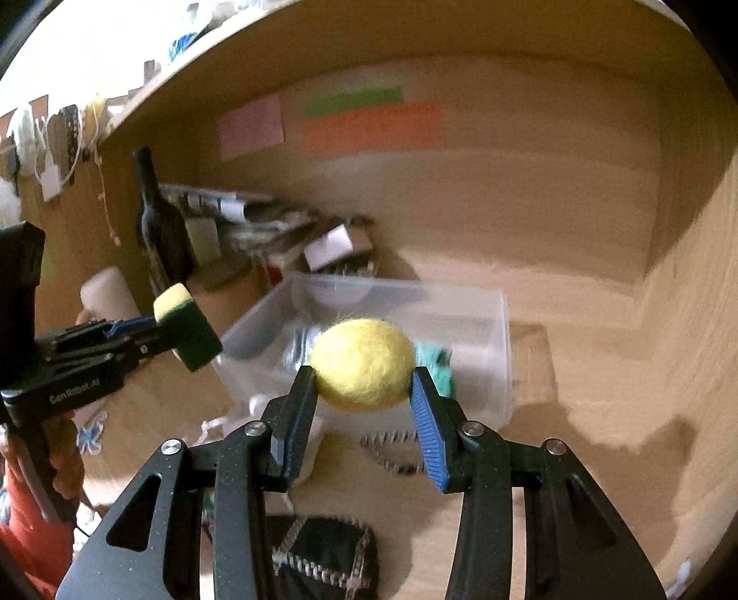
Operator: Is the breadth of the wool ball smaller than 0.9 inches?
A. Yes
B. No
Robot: B
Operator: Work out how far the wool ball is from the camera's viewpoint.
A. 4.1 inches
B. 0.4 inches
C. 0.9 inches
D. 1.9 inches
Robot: A
